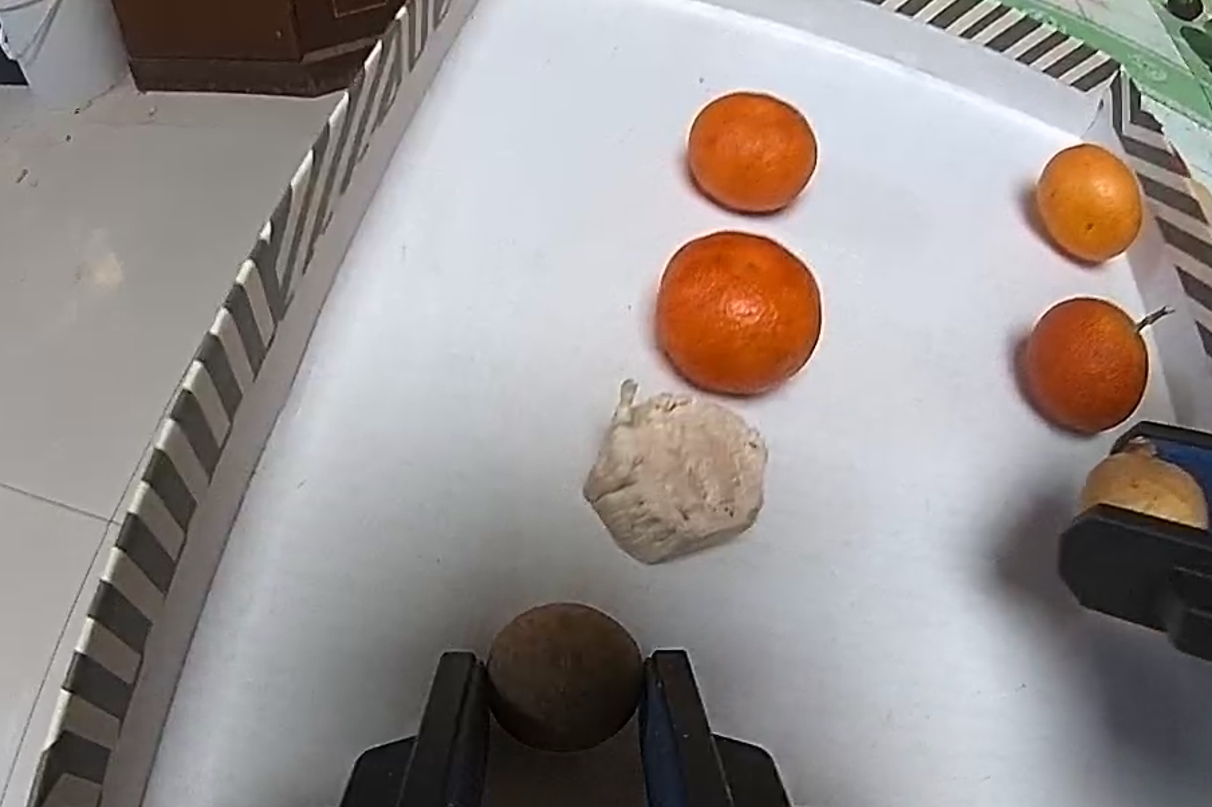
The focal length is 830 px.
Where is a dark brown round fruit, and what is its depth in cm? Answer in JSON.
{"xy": [565, 695], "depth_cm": 11.1}
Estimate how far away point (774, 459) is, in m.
0.159
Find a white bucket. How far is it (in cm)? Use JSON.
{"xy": [52, 2], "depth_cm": 119.8}
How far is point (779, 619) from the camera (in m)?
0.143
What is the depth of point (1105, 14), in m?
0.317
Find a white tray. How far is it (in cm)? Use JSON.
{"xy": [897, 28], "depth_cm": 23.0}
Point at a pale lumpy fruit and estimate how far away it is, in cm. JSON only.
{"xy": [676, 480], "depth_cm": 13.6}
